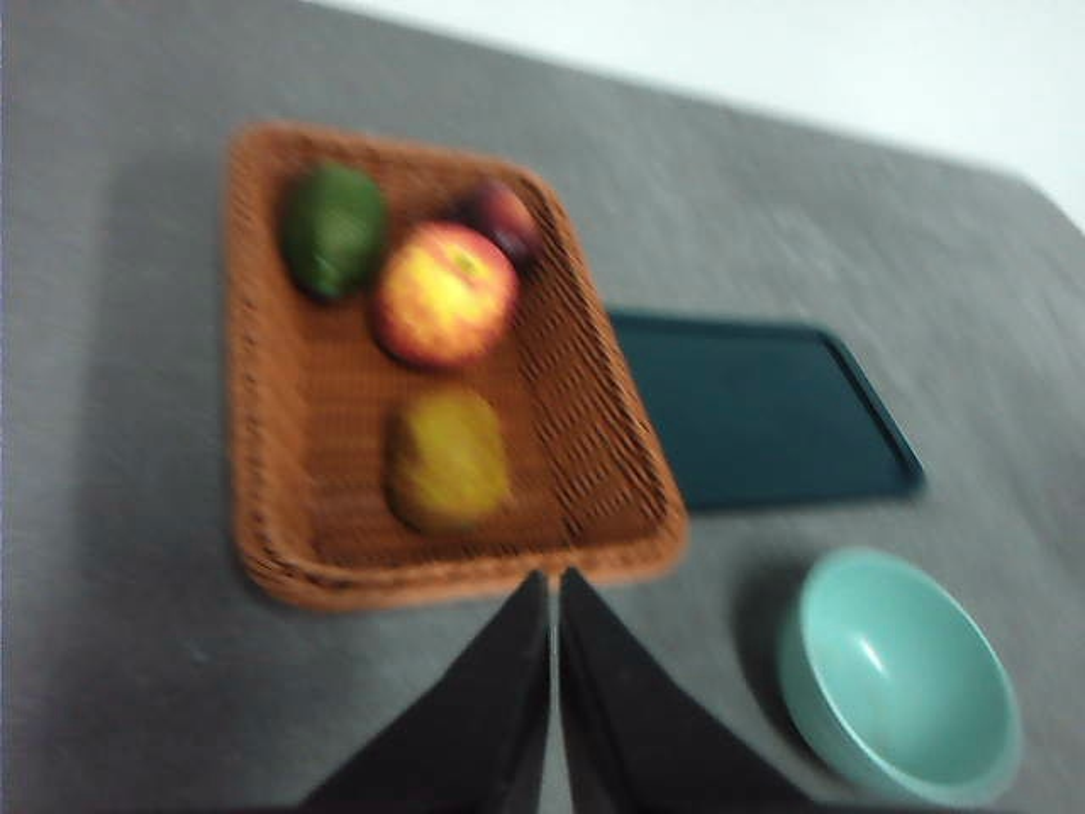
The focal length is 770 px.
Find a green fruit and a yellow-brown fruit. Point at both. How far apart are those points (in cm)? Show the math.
Green fruit: pixel (334, 229), depth ≈ 39.8 cm
Yellow-brown fruit: pixel (450, 460), depth ≈ 34.0 cm
Difference across the image ≈ 13.3 cm
Depth difference = 39.8 − 34.0 = 5.8 cm
Total distance = √(difference across the image² + depth difference²) = √(13.3² + 5.8²) = 14.5 cm
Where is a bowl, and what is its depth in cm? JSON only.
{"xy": [899, 677], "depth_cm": 42.3}
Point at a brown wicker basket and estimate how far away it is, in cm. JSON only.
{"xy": [273, 511], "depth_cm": 28.8}
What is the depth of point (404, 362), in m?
0.423
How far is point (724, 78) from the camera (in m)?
0.836
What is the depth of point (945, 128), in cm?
98.0
